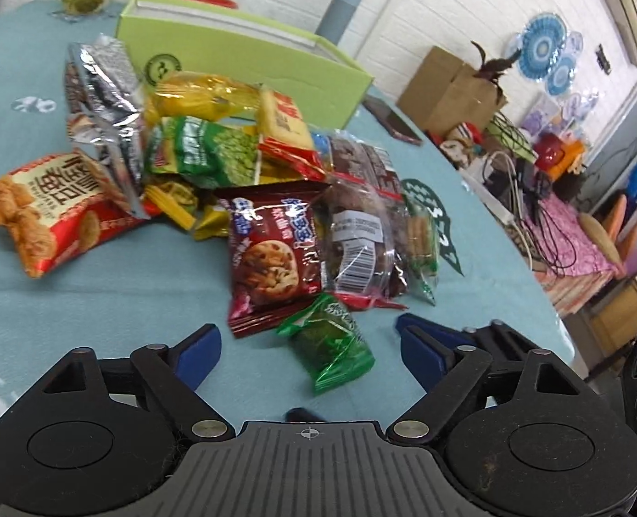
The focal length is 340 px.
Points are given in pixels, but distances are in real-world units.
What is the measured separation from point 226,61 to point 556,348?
0.481m

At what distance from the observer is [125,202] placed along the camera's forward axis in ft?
0.514

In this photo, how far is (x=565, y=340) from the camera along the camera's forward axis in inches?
14.20

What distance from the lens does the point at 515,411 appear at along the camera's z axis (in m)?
0.062

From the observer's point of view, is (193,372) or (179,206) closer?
(193,372)

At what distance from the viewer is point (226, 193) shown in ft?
0.564

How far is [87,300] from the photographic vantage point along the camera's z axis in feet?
0.483

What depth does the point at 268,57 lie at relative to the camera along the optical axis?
0.899ft

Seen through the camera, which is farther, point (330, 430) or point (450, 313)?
point (450, 313)

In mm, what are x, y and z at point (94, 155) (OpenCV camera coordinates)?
(-110, -50, 137)

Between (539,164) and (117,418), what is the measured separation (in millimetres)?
1787

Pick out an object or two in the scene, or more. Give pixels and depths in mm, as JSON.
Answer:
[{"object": "teal tablecloth", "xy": [78, 292], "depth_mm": 147}, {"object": "lime-green box", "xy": [261, 49], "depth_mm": 266}, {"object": "silver foil bag", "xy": [101, 95], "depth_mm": 119}, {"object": "small glossy green packet", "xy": [330, 352], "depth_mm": 169}, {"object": "red-and-white bag", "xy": [46, 205], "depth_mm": 134}, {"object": "maroon cookie packet", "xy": [273, 255], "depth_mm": 178}]

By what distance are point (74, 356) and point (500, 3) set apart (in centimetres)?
126.6

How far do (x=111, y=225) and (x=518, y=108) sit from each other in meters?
1.505

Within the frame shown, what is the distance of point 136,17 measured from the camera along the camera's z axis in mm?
209

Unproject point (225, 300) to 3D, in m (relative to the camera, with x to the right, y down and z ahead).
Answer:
(-0.053, 0.024, 0.190)

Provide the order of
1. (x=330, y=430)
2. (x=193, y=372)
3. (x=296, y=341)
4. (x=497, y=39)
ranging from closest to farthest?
1. (x=330, y=430)
2. (x=193, y=372)
3. (x=296, y=341)
4. (x=497, y=39)

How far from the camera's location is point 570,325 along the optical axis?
200.3 cm
